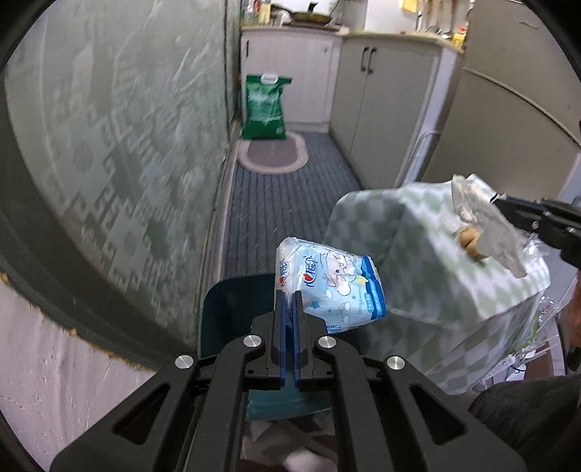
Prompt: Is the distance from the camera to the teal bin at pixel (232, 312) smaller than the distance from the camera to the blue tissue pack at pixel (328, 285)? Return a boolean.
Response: false

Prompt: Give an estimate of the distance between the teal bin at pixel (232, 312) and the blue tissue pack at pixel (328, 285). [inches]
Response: 12.2 in

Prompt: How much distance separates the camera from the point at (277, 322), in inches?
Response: 3.6 in

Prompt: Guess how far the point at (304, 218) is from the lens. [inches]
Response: 33.1 in

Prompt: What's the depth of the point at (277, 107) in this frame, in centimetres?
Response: 114.1 cm

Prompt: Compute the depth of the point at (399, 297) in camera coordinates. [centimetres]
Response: 26.6 cm

